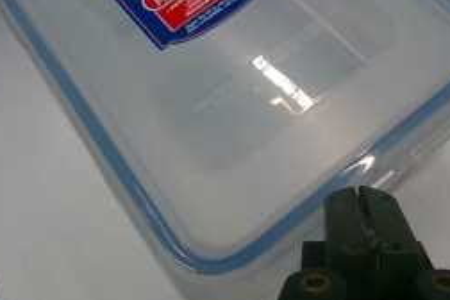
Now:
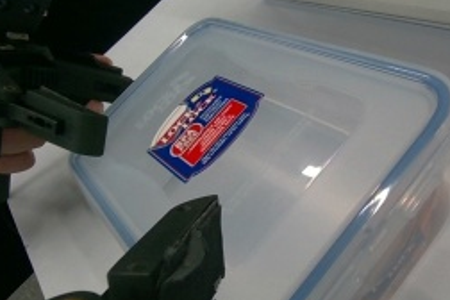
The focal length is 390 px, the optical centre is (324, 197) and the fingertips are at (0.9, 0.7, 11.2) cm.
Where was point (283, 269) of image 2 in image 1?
[268, 193]
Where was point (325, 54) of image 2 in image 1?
out of view
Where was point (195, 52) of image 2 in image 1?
out of view
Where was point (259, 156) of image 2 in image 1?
[255, 52]
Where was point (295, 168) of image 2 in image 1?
[295, 83]
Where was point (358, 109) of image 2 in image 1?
[386, 31]
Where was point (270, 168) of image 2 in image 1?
[266, 72]
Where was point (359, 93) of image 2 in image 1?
[394, 9]
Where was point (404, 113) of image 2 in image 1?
[437, 50]
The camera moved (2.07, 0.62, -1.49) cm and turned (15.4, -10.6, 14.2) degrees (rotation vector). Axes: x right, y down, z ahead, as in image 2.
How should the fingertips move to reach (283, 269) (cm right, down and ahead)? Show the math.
In image 1: (268, 193)
Lens distortion: small
With the camera's turn undone = (268, 193) rotated by (-15.4, 10.6, -14.2) degrees = (354, 304)
Disparity in x = 354 − 283 = 71 px
Pixels from centre = 354 − 324 = 30 px
Depth = (focal length × move right − pixels from centre × move ahead) ÷ disparity = (390 × 2.07 − 30 × (-1.49)) ÷ 71 = (807.3 − (-44.7)) ÷ 71 = 852 ÷ 71 = 12.0 cm
Right of the camera = (x − centre x) × depth ÷ focal length = (283 − 324) × 12.0 ÷ 390 = -1.3 cm
Down from the camera = (y − centre y) × depth ÷ focal length = (269 − 197) × 12.0 ÷ 390 = 2.2 cm
Offset = (right, down, depth) − fingertips = (-1.3, 2.2, 12.0) − (0.9, 0.7, 11.2) = (-2.2, 1.5, 0.8) cm
Between the fingers? maybe
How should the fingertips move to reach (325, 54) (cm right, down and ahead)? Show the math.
In image 1: out of view, so can't triangulate
Depth by eye ≈ 16.3 cm
Right of the camera = (x − centre x) × depth ÷ focal length = (325 − 324) × 16.3 ÷ 390 = 0.0 cm
Down from the camera = (y − centre y) × depth ÷ focal length = (54 − 197) × 16.3 ÷ 390 = -6.0 cm
Offset = (right, down, depth) − fingertips = (0.0, -6.0, 16.3) − (0.9, 0.7, 11.2) = (-0.9, -6.7, 5.1) cm
Between the fingers? no
